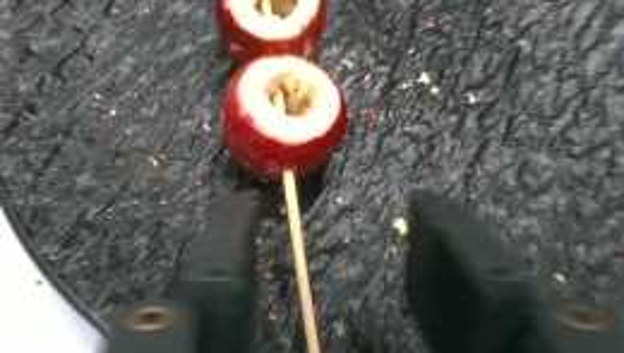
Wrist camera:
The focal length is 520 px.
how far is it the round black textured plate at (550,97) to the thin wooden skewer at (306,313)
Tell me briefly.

Estimated: 0.098 metres.

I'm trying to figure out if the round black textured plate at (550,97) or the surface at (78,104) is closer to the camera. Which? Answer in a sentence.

The surface at (78,104) is the nearer one.

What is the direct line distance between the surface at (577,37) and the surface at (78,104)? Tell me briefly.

Straight line: 0.147 metres.

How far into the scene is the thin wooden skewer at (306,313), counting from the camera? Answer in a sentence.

The depth is 0.118 metres.

